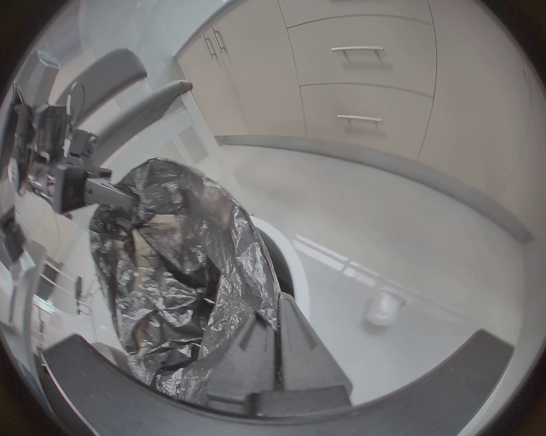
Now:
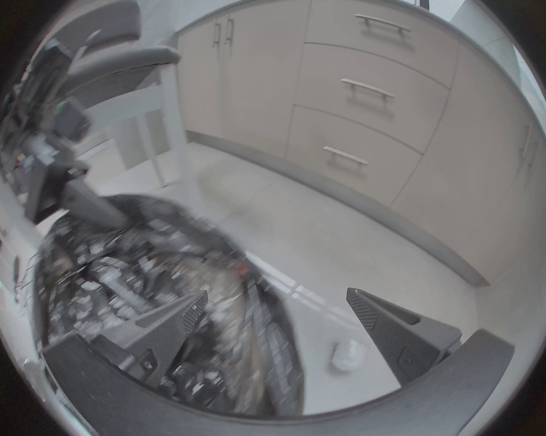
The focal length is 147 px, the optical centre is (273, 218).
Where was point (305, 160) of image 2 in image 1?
[325, 133]
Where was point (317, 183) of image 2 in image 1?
[343, 153]
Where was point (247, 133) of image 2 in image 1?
[268, 123]
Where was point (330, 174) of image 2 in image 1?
[351, 140]
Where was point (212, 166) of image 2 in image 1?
[245, 161]
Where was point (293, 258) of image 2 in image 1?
[327, 223]
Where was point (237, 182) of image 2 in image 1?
[269, 169]
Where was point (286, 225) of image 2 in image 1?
[318, 196]
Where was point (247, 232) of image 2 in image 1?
[283, 208]
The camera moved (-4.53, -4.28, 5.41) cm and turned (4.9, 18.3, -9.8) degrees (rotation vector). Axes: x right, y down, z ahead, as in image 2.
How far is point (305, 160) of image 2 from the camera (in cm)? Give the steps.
In image 1: (325, 133)
Lens distortion: too large to triangulate
Depth ~ 54.8 cm
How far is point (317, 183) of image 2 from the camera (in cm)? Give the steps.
In image 1: (343, 153)
Lens distortion: too large to triangulate
Depth ~ 64.0 cm
